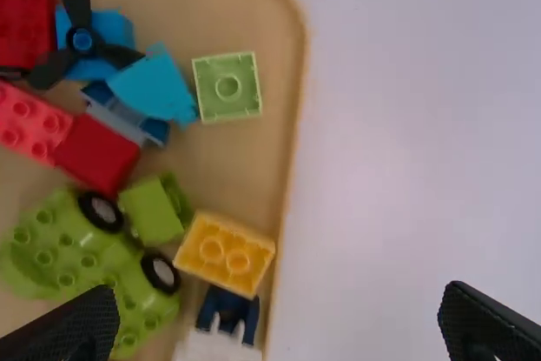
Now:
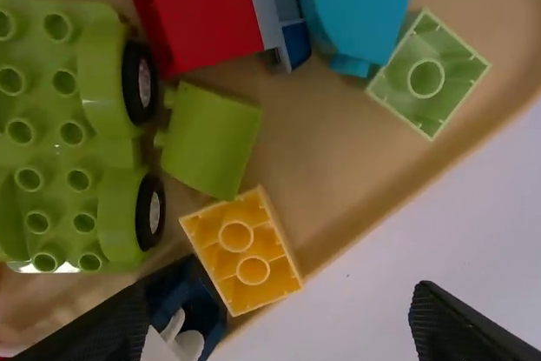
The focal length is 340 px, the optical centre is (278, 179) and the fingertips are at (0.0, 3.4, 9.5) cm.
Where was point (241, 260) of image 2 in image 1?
[227, 261]
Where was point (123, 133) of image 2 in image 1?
[111, 242]
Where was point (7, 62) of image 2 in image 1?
[37, 250]
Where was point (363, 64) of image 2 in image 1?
[187, 112]
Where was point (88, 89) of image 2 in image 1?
[77, 235]
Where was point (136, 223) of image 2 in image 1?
[154, 285]
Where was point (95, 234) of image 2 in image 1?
[139, 306]
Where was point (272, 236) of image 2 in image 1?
[231, 234]
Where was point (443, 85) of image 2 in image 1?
[240, 81]
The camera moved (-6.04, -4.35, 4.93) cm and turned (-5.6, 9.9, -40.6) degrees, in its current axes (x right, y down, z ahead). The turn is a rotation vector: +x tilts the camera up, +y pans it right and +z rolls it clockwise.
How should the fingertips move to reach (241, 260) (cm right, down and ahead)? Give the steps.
Match in image 1: (227, 261)
Lens distortion: small
Corrected for the turn = (227, 261) rotated by (5.6, -9.9, 40.6) degrees = (138, 157)
Shift in x = 138 − 241 = -103 px
Pixels from centre = 138 − 278 = -140 px
Depth = (focal length × move right − pixels from centre × move ahead) / shift = (340 × (-6.04) − (-140) × 4.93) / (-103) = (-2053.6 − (-690.2)) / (-103) = -1363.4 / (-103) = 13.2 cm
Right of the camera = (x − centre x) × depth / focal length = (241 − 278) × 13.2 / 340 = -1.4 cm
Down from the camera = (y − centre y) × depth / focal length = (260 − 179) × 13.2 / 340 = 3.1 cm
From the fingertips = (right, down, depth) − fingertips = (-1.4, 3.1, 13.2) − (0.0, 3.4, 9.5) = (-1.4, -0.3, 3.7) cm
Between the fingers? no
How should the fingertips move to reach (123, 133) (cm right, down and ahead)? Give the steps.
Match in image 1: (111, 242)
Lens distortion: small
Corrected for the turn = (111, 242) rotated by (5.6, -9.9, 40.6) degrees = (45, 57)
Shift in x = 45 − 123 = -78 px
Pixels from centre = 45 − 278 = -233 px
Depth = (focal length × move right − pixels from centre × move ahead) / shift = (340 × (-6.04) − (-233) × 4.93) / (-78) = (-2053.6 − (-1148.69)) / (-78) = -904.91 / (-78) = 11.6 cm
Right of the camera = (x − centre x) × depth / focal length = (123 − 278) × 11.6 / 340 = -5.3 cm
Down from the camera = (y − centre y) × depth / focal length = (133 − 179) × 11.6 / 340 = -1.6 cm
From the fingertips = (right, down, depth) − fingertips = (-5.3, -1.6, 11.6) − (0.0, 3.4, 9.5) = (-5.3, -5.0, 2.1) cm
Between the fingers? no
